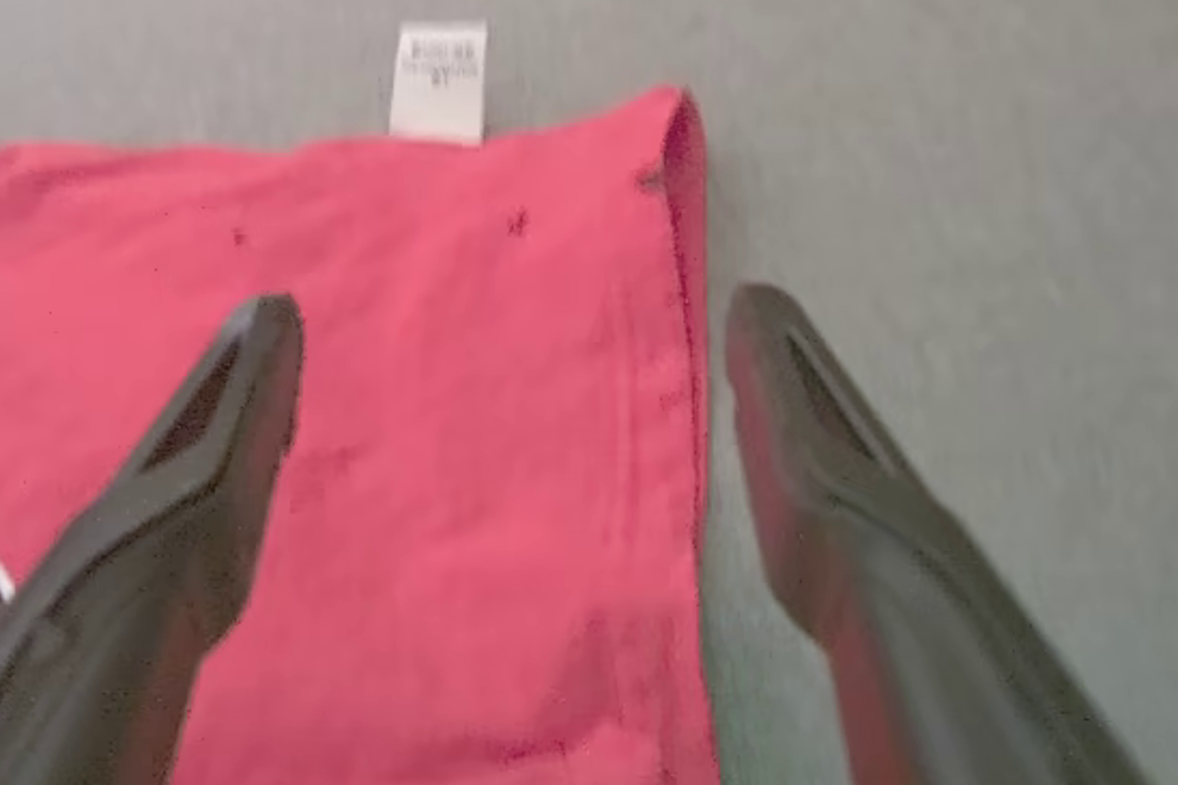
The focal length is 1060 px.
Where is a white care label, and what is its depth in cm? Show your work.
Position in the image: (443, 48)
Opposite edges: (435, 139), (440, 25)
Apparent size = √((440 − 435)² + (139 − 25)²) = 114 px
Physical size ≈ 3.3 cm
Distance = focal length × physical size / apparent size = 1060 × 3.3 / 114 = 30.7 cm
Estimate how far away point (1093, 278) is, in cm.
24.4
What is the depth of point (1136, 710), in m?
0.184
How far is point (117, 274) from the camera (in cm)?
27.1
